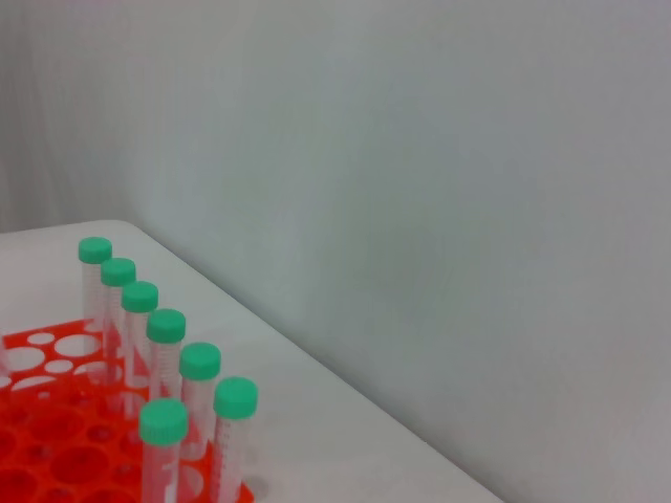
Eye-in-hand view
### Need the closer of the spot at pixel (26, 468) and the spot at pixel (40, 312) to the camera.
I'd say the spot at pixel (26, 468).

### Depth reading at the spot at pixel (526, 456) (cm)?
Maybe 40.5 centimeters.

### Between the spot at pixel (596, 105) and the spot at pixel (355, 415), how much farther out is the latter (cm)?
The gap is 13.5 centimeters.

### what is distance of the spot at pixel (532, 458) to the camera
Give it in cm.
Its depth is about 40.3 centimeters.

